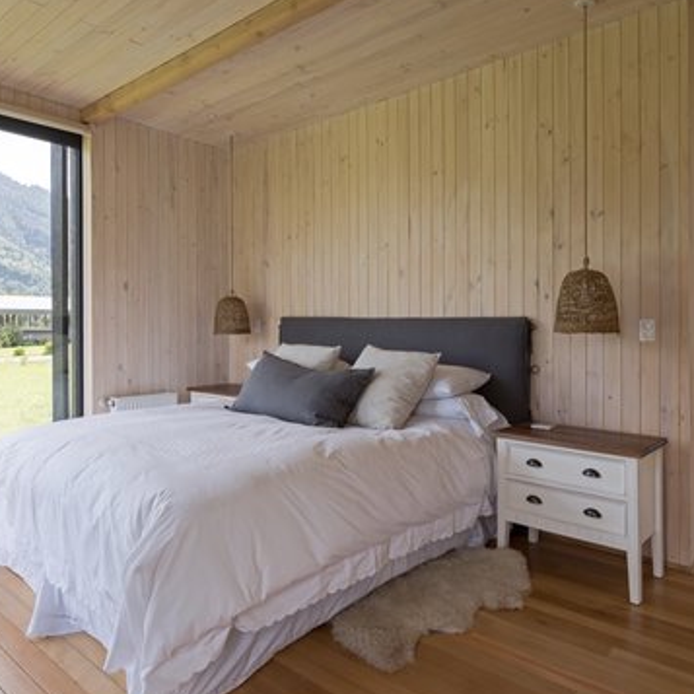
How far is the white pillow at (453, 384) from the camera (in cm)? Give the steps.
Edge pixels: (433, 375), (489, 381)
Real size ≈ 30.8 cm
Apparent size = √((489 - 433)² + (381 - 375)²) = 56 px
Focal length ≈ 570 px
Distance = focal length · real size / apparent size = 570 · 30.8 / 56 = 313.5 cm
